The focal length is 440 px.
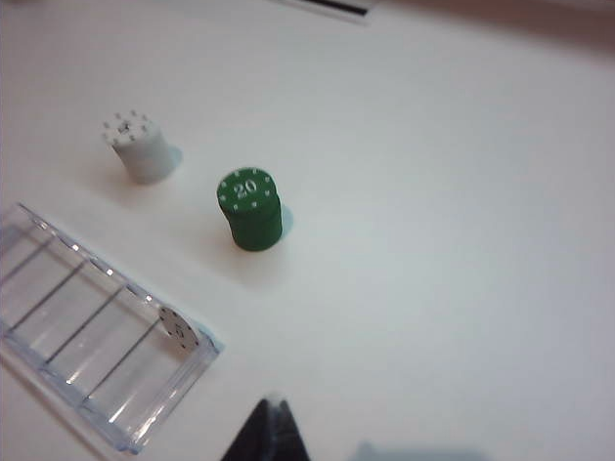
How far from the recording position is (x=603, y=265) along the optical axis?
29.8 centimetres

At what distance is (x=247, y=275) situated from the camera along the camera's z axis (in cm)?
32.2

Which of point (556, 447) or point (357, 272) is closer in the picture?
point (556, 447)

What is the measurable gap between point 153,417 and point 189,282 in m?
0.092

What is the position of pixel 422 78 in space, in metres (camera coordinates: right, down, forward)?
(0.111, -0.147, 0.428)

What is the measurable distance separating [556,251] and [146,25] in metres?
0.504

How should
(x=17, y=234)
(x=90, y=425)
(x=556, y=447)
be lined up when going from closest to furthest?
(x=556, y=447) → (x=90, y=425) → (x=17, y=234)

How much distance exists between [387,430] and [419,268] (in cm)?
11.0

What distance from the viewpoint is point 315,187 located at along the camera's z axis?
1.196 feet

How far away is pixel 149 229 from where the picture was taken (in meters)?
0.357

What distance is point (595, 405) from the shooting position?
0.819 ft

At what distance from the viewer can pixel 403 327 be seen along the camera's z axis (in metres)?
0.288

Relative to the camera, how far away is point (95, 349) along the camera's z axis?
0.300 meters

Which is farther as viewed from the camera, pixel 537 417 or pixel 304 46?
pixel 304 46

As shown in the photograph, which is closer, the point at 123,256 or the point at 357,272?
the point at 357,272

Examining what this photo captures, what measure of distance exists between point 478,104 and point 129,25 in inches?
16.40

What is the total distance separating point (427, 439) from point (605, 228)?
198 millimetres

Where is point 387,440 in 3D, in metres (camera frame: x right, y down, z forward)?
(0.045, 0.118, 0.251)

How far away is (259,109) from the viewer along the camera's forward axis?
42.7 cm

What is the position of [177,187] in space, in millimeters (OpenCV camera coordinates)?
(-111, -37, 380)

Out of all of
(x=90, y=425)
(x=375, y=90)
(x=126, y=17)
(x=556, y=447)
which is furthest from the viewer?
(x=126, y=17)

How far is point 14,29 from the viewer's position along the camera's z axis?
0.568 metres

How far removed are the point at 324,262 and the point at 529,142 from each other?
202 millimetres
